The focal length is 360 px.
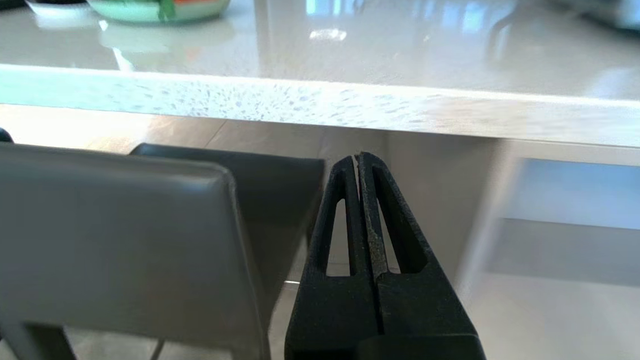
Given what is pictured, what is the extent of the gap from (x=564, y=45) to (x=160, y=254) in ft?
1.68

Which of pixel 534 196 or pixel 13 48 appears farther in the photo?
pixel 534 196

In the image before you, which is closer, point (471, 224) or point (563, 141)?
point (563, 141)

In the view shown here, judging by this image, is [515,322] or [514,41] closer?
[514,41]

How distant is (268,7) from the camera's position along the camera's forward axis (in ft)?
2.03

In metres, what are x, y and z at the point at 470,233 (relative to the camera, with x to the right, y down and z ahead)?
(0.163, 0.058, 0.389)

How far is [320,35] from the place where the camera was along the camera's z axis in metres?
0.45

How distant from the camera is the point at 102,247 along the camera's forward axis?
37.9 centimetres

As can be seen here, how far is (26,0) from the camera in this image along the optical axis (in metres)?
0.56

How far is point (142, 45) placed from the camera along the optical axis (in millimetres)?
400

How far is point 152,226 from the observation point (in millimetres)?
350

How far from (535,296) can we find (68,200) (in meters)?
0.68

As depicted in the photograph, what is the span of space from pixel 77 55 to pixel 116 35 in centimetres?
8.7

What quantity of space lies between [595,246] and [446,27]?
21.64 inches

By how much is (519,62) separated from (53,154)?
0.46 meters

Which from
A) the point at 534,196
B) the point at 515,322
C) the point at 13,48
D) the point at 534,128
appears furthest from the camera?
the point at 534,196

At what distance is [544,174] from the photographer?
713mm

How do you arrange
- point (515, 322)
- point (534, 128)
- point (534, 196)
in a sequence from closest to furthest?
point (534, 128) < point (515, 322) < point (534, 196)

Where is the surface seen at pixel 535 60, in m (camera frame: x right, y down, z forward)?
(0.222, -0.123, 0.362)

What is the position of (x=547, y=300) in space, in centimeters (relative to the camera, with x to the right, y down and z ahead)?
(38.5, 20.3, 59.7)

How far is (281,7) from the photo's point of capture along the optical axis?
0.62 metres

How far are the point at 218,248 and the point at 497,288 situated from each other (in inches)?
19.65

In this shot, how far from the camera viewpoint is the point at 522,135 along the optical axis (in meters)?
0.31
